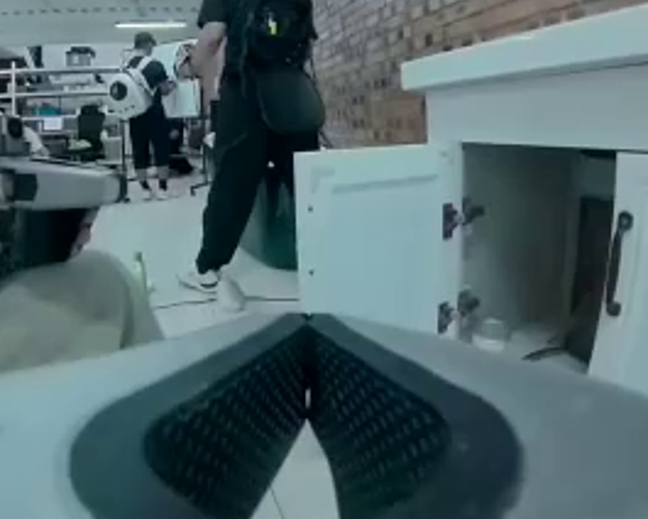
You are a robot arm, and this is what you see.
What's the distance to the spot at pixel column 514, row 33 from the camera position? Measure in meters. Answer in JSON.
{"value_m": 0.847}
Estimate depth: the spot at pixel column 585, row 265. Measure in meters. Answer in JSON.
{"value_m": 0.874}
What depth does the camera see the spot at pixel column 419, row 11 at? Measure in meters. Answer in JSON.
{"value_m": 1.155}
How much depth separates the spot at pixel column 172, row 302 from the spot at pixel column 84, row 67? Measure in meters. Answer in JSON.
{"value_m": 2.669}
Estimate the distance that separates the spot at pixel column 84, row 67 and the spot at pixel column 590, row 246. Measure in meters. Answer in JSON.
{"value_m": 5.982}
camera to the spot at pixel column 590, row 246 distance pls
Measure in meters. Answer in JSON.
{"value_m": 0.848}
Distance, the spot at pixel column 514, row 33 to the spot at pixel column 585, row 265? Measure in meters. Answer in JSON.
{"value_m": 0.662}
